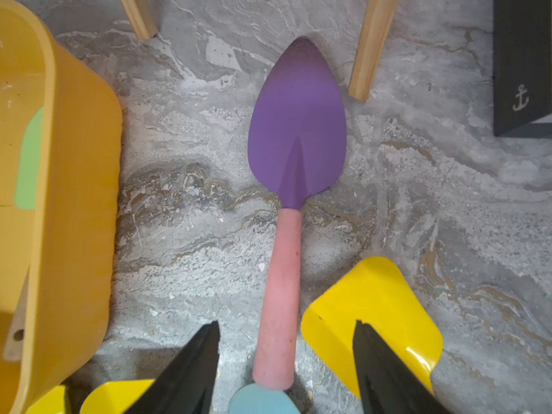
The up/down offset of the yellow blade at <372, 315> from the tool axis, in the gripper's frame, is 4.3cm down.
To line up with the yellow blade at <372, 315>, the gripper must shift right.
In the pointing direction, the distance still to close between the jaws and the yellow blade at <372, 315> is 4.5cm.
